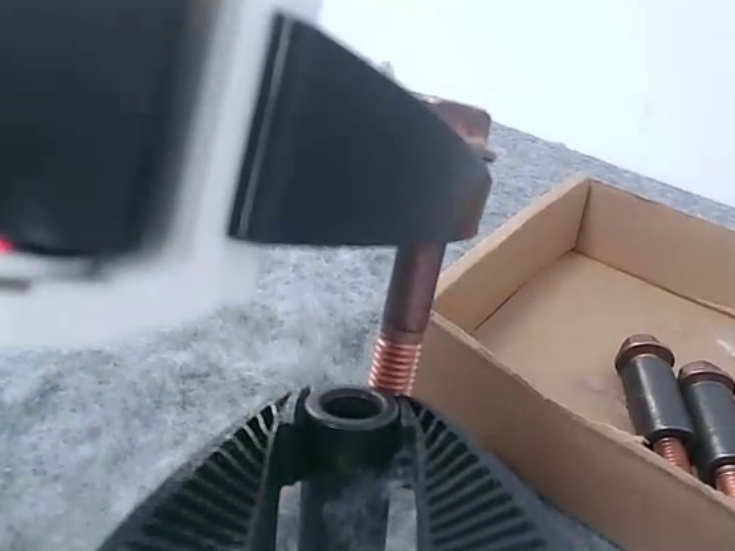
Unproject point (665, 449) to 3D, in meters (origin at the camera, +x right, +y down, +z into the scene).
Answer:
(0.093, 0.054, 0.183)

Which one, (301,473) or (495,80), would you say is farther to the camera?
(495,80)

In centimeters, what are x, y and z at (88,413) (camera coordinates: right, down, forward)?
(-8.9, 4.4, 19.3)

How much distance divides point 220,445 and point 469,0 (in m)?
0.395

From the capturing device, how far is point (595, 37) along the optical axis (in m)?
0.374

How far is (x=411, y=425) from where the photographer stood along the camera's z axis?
112 millimetres

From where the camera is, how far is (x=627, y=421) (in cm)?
20.6

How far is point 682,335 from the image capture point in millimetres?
246

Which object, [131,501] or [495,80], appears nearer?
[131,501]

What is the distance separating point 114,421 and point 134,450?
14mm

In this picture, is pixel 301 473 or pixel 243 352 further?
pixel 243 352

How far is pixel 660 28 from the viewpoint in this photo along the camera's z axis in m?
0.349

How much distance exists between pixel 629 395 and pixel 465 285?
0.225ft

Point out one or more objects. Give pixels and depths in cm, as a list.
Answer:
- black sleeve (344,496): 11.3 cm

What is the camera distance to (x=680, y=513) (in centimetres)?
14.8

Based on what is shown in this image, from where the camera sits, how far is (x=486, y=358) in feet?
0.548

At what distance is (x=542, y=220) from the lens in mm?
250

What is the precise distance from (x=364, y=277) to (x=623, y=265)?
123 mm
